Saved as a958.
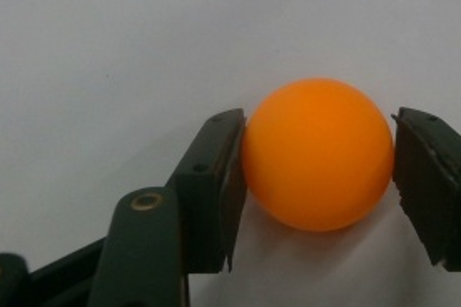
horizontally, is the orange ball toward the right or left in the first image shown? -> Right
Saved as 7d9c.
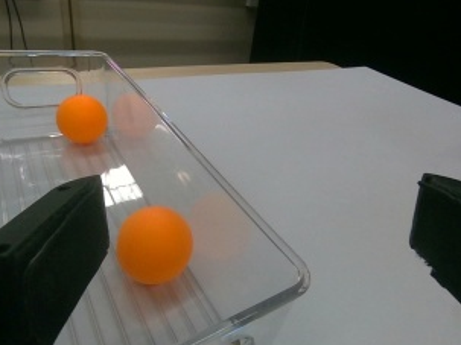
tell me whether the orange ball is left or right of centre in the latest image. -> Left
